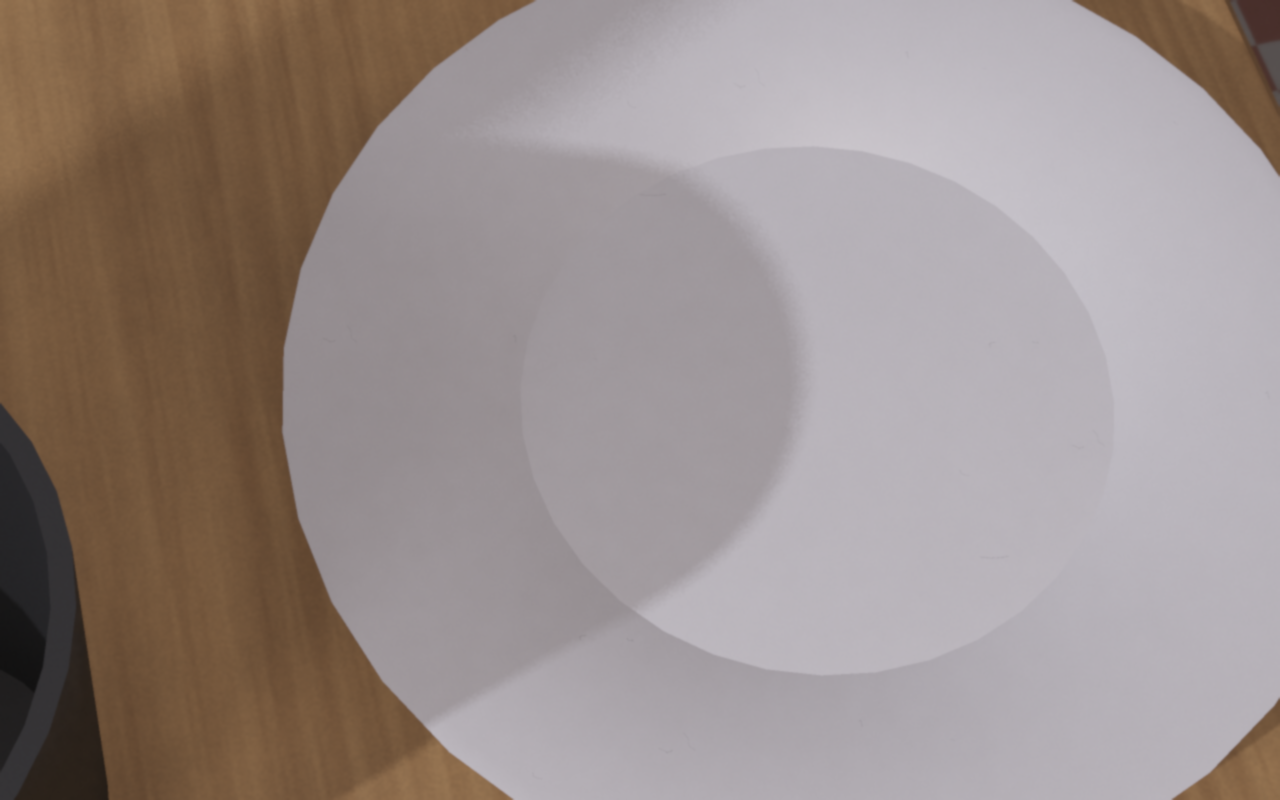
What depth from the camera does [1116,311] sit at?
1.193ft

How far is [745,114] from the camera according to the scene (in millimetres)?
380

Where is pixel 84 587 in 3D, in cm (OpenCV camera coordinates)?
(-8.9, 3.0, 34.5)

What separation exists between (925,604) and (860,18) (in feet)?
0.359

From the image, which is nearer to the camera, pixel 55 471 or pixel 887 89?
pixel 55 471

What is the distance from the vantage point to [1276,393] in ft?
1.146

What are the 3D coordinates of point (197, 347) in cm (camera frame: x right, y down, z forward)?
(-7.5, -0.9, 36.5)

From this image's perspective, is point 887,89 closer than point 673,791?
No

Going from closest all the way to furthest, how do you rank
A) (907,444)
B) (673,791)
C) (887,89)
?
(673,791) < (907,444) < (887,89)

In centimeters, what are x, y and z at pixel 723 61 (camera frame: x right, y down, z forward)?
(1.5, -6.0, 38.1)

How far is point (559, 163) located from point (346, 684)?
98 millimetres

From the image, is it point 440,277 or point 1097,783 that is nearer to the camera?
point 1097,783

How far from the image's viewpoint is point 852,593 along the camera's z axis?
0.342 metres

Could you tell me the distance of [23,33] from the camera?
1.296ft

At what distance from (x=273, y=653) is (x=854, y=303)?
0.113m

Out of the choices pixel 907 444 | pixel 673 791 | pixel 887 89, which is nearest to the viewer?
pixel 673 791

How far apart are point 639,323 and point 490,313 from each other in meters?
0.025

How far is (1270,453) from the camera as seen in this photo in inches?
13.56

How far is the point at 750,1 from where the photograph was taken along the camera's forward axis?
0.384 metres

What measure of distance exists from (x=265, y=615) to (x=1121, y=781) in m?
0.135

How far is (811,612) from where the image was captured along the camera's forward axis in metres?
0.340

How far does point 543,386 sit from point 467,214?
0.033 meters

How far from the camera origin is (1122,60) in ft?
1.237
